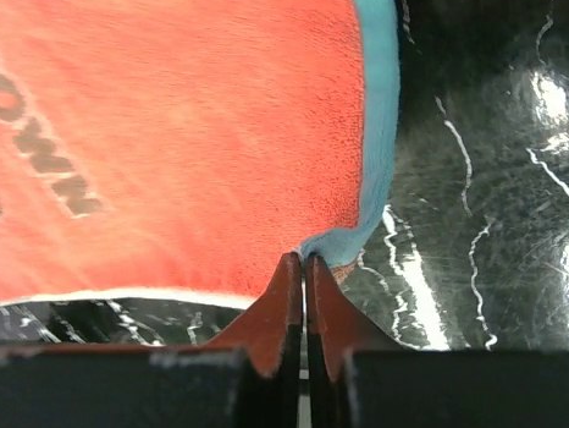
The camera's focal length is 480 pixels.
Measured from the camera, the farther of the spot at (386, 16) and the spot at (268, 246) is the spot at (268, 246).
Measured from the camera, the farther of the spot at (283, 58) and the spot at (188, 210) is the spot at (188, 210).
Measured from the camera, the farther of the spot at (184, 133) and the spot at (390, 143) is the spot at (184, 133).
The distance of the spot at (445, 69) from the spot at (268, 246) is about 12cm.
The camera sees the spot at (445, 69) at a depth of 17cm.
